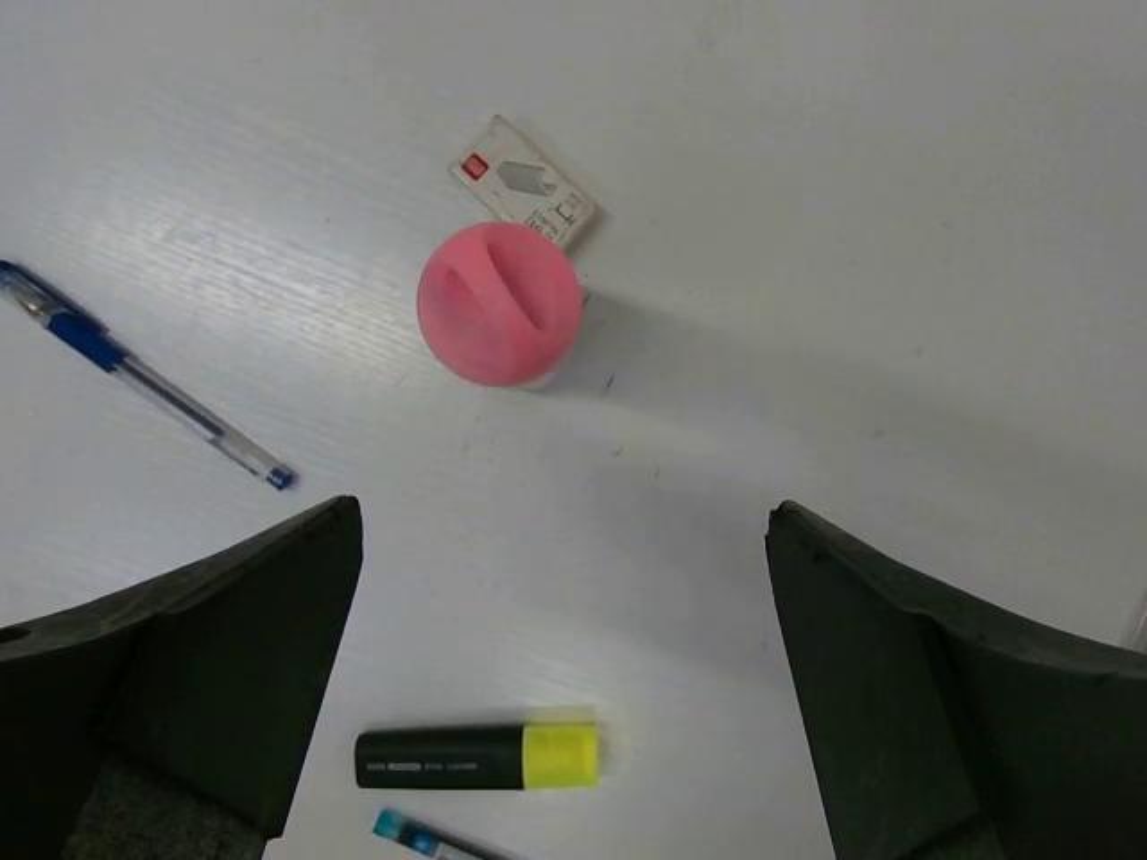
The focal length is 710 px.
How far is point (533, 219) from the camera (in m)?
0.280
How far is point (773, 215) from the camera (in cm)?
29.9
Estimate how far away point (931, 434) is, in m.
0.311
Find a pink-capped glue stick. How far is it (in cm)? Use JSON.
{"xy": [499, 291], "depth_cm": 16.6}
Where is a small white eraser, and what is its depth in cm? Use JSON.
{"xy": [504, 169], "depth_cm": 27.8}
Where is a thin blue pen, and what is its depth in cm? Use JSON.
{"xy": [22, 287], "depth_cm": 28.3}
